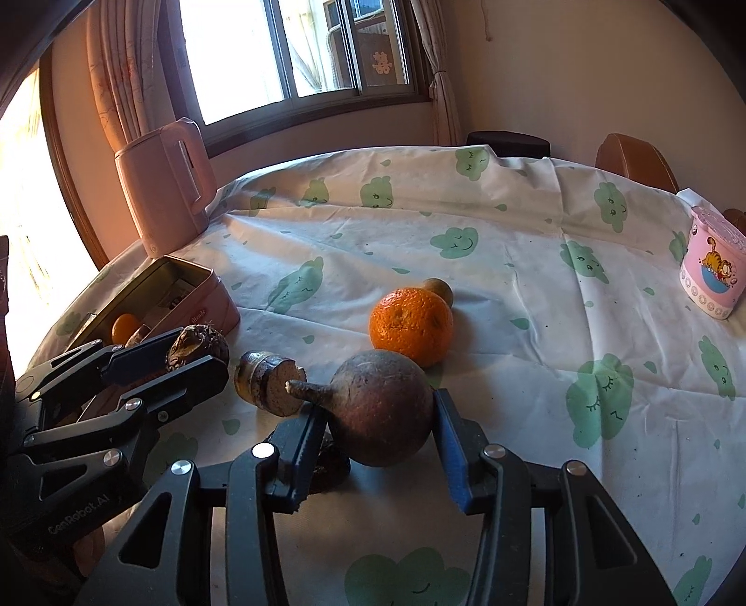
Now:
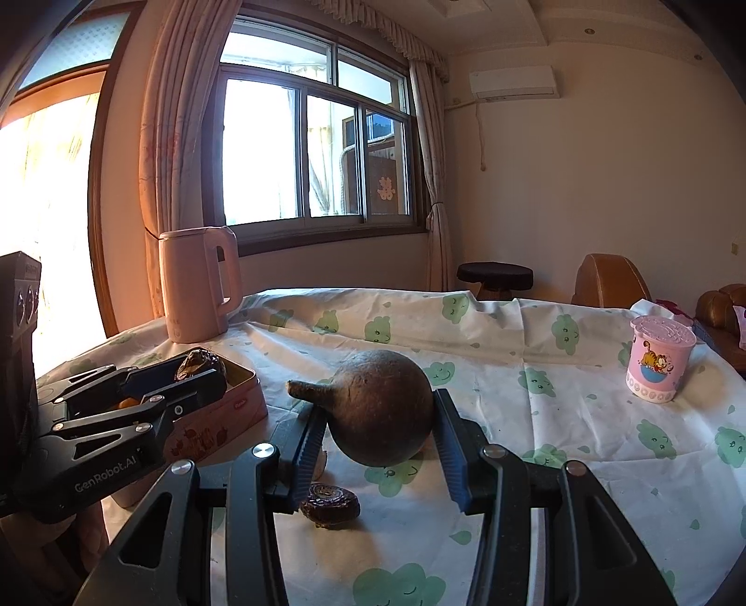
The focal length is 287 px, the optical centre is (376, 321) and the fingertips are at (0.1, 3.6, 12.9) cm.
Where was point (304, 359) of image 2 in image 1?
[287, 240]
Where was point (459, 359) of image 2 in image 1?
[482, 224]
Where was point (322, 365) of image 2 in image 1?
[307, 243]
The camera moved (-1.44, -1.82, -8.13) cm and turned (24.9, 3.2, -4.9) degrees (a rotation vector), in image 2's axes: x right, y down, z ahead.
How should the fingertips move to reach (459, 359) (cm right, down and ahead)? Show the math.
In image 1: (482, 224)
Lens distortion: small
With the camera's turn undone = (482, 224) rotated by (-24.9, -3.2, 4.9) degrees = (462, 361)
Parallax in x = 462 - 459 = 3 px, too small to triangulate
Depth ≈ 37.4 cm
Right of the camera ≈ 11.2 cm
Down from the camera ≈ 5.2 cm
Offset = (right, down, depth) - fingertips = (11.2, 5.2, 37.4) - (0.1, 3.6, 12.9) = (11.1, 1.6, 24.5) cm
Between the fingers? no
